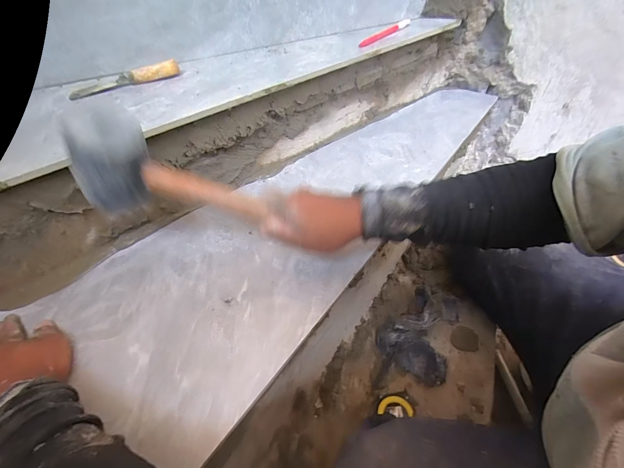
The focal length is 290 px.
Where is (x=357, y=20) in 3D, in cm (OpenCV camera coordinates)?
(8.9, -41.3, 55.4)

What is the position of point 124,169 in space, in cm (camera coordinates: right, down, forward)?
(-18.5, -6.3, 28.1)

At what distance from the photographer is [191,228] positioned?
46.5 centimetres

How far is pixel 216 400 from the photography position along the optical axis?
30.1 cm

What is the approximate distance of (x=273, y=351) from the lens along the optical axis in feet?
1.079

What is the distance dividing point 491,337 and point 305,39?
0.676 meters

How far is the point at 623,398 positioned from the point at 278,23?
0.654 meters

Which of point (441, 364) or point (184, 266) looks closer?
point (184, 266)

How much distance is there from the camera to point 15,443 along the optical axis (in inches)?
8.07

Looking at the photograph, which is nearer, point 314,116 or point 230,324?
point 230,324

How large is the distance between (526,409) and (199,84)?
0.881 metres

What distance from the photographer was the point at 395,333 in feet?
1.791

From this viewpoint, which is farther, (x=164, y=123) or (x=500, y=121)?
(x=500, y=121)

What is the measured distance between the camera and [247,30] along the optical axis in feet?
1.681

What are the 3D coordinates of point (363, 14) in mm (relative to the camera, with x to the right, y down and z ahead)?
(99, -424, 552)

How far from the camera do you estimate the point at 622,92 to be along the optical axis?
670mm

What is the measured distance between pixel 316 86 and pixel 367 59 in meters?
0.106

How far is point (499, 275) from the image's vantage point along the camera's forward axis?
1.756 ft

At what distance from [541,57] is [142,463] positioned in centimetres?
87.5

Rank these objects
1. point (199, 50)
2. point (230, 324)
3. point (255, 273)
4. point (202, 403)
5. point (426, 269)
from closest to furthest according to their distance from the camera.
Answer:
point (202, 403), point (230, 324), point (255, 273), point (199, 50), point (426, 269)

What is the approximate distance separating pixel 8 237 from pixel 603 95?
45.59 inches

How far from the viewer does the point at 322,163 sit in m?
0.549

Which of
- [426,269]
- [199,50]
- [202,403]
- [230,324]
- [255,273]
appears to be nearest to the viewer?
[202,403]
